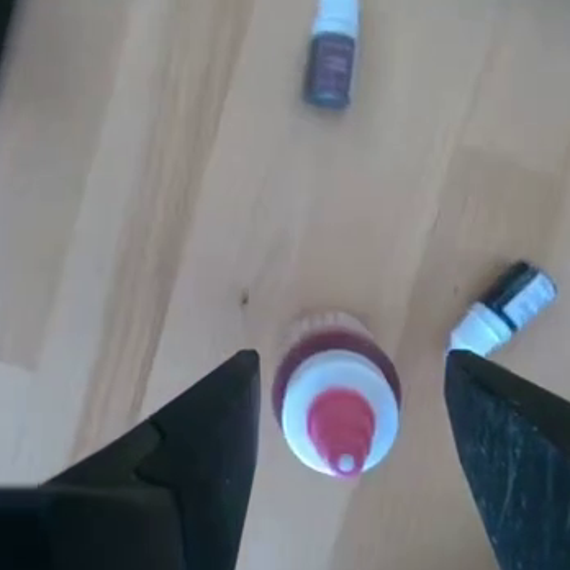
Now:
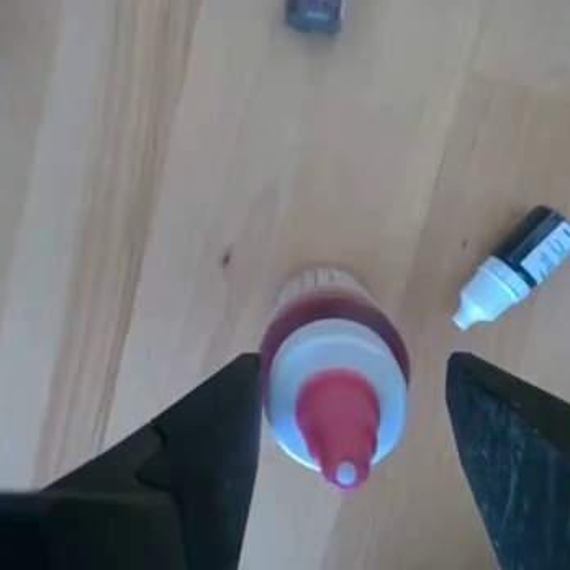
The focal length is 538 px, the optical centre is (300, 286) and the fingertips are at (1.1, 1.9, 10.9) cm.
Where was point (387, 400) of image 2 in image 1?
[381, 416]
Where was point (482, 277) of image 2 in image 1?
[470, 320]
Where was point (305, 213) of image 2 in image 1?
[314, 261]
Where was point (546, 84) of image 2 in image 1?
[525, 161]
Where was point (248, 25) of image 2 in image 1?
[272, 101]
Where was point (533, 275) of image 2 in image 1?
[514, 321]
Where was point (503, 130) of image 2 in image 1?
[488, 195]
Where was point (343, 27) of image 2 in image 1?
[351, 105]
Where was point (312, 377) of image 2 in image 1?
[320, 393]
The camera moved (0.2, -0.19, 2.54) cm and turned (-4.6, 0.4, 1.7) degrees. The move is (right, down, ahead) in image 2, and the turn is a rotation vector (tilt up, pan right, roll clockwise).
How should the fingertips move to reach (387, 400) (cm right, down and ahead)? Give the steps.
Same point in image 1: (381, 416)
Lens distortion: small
Corrected for the turn = (381, 416) rotated by (4.6, -0.4, -1.7) degrees = (379, 369)
Disparity in y = 369 - 400 = -31 px
Pixels from centre = 369 - 286 = 83 px
Depth = (focal length * move down - pixels from centre * move ahead) / disparity = (538 * (-0.19) - 83 * 2.54) / (-31) = (-102.22 - 210.82) / (-31) = -313.04 / (-31) = 10.1 cm
Right of the camera = (x - centre x) * depth / focal length = (387 - 300) * 10.1 / 538 = 1.6 cm
Down from the camera = (y - centre y) * depth / focal length = (400 - 286) * 10.1 / 538 = 2.1 cm
From the fingertips = (right, down, depth) - fingertips = (1.6, 2.1, 10.1) - (1.1, 1.9, 10.9) = (0.5, 0.2, -0.8) cm
Between the fingers? yes
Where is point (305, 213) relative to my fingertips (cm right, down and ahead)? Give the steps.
Same point in image 1: (314, 261)
Lens distortion: small
Corrected for the turn = (314, 261) rotated by (4.6, -0.4, -1.7) degrees = (309, 217)
Disparity in x = 309 - 305 = 4 px, too small to triangulate
Estimated depth ≈ 18.7 cm
Right of the camera = (x - centre x) * depth / focal length = (305 - 300) * 18.7 / 538 = 0.2 cm
Down from the camera = (y - centre y) * depth / focal length = (213 - 286) * 18.7 / 538 = -2.5 cm
From the fingertips = (right, down, depth) - fingertips = (0.2, -2.5, 18.7) - (1.1, 1.9, 10.9) = (-0.9, -4.4, 7.8) cm
Between the fingers? no
